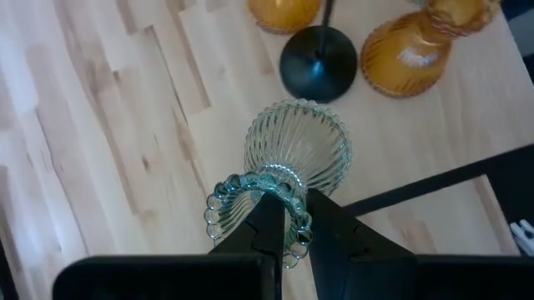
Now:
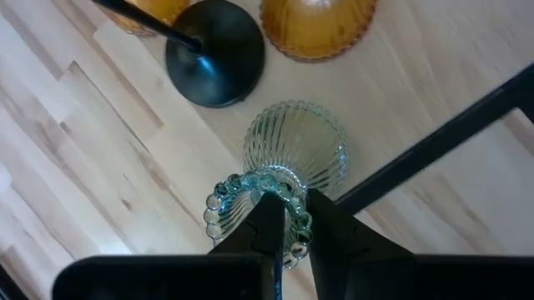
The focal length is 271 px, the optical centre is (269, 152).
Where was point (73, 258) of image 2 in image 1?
[65, 197]
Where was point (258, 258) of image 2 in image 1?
on the gripper
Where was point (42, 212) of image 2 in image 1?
[54, 144]
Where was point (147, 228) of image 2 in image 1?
[155, 191]
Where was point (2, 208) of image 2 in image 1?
[14, 127]
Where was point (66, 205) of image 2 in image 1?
[83, 145]
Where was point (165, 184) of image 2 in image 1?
[190, 156]
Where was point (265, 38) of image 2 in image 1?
[358, 69]
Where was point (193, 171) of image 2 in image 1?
[221, 153]
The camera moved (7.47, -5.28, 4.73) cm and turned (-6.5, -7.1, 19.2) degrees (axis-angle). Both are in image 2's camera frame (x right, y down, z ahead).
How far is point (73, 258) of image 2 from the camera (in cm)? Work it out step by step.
Same point in image 1: (65, 197)
Lens distortion: small
With the camera's turn undone = (65, 197) rotated by (6.5, 7.1, -19.2) degrees = (135, 217)
Disparity in x = 135 - 73 = 62 px
Pixels from centre = 135 - 269 = -134 px
Depth = (focal length * move right - pixels from centre * move ahead) / disparity = (271 * 7.47 - (-134) * 4.73) / 62 = (2024.37 - (-633.82)) / 62 = 2658.19 / 62 = 42.9 cm
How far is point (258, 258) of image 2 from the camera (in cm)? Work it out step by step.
Same point in image 1: it moves with the camera, so can't triangulate
Estimated depth ≈ 3.6 cm
